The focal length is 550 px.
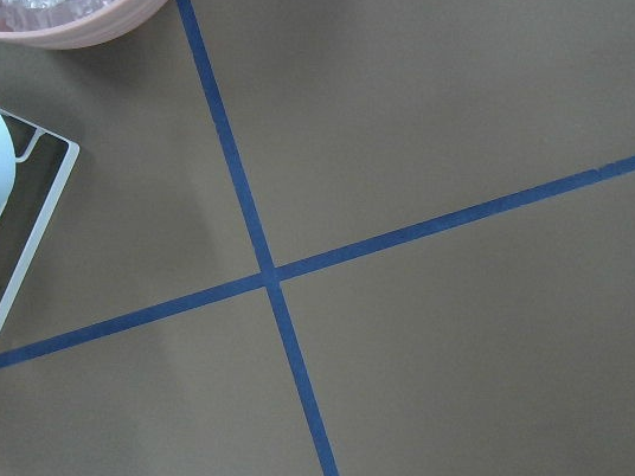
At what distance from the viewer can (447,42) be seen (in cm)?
37.7

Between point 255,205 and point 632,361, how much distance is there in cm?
27.7

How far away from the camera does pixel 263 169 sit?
0.38 meters

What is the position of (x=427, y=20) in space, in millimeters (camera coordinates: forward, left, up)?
(377, -75, 149)

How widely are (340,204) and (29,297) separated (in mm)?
224

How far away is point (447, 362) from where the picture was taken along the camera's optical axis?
37.6 cm

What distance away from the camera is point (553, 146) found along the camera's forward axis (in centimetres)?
37.7

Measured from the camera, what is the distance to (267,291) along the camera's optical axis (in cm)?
37.7

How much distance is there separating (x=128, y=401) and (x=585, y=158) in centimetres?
35.4

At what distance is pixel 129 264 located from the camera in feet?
1.24

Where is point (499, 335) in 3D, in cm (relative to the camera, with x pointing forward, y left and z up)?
(37.6, -12.3, -6.6)

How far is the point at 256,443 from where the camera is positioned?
376 mm

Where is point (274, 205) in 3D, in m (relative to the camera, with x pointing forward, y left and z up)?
(0.377, 0.030, 0.022)

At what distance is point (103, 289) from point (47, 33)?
0.558 ft

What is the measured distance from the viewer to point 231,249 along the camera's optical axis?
1.236 feet

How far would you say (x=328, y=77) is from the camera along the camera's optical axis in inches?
14.85

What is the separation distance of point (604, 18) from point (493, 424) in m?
0.29

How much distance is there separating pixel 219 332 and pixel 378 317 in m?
0.11
